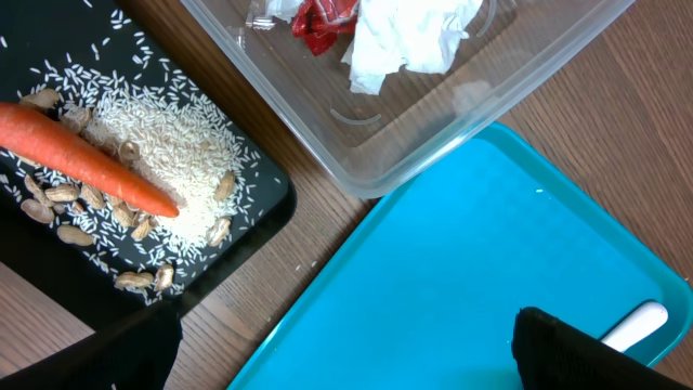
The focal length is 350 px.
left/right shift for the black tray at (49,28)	8.0 in left
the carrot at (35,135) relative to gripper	8.0 in left, then 0.3 in up, then 5.8 in forward
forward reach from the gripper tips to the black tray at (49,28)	7.5 in
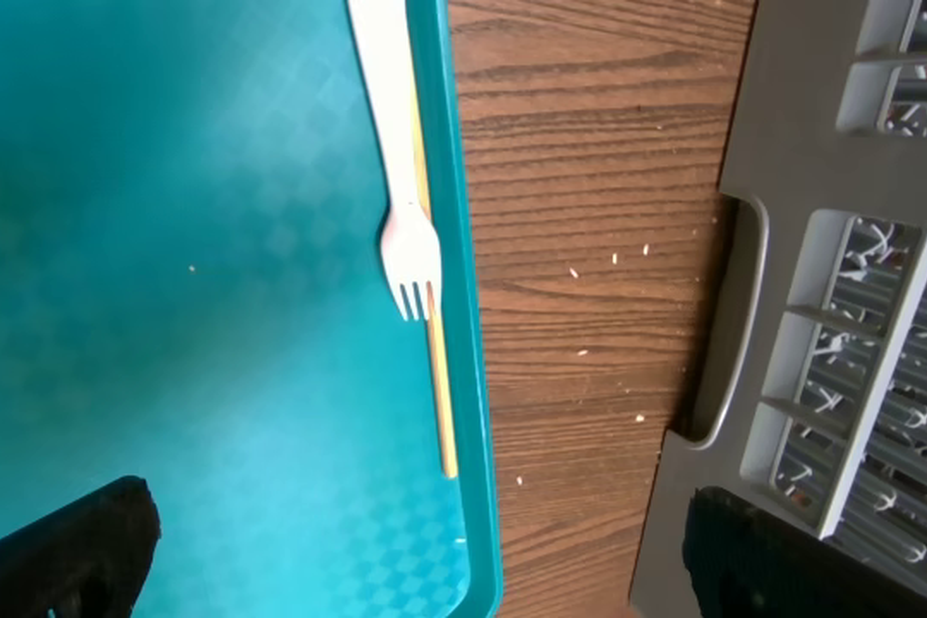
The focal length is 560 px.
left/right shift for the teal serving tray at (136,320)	4.6 in left
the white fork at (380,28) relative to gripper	0.6 in left, then 3.0 in up, then 6.6 in forward
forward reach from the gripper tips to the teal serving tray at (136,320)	5.2 in
